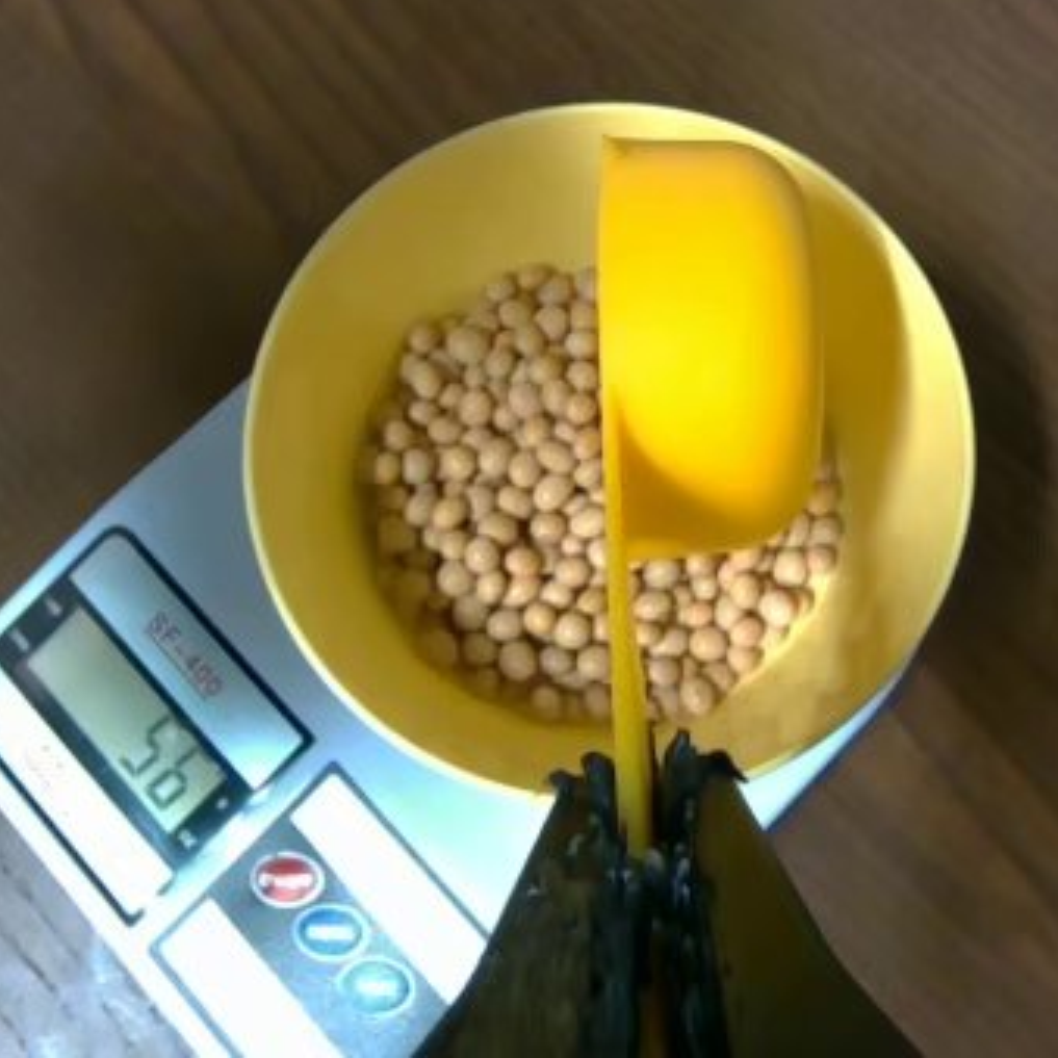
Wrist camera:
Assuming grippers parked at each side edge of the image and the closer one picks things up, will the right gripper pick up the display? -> no
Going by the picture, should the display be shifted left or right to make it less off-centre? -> right
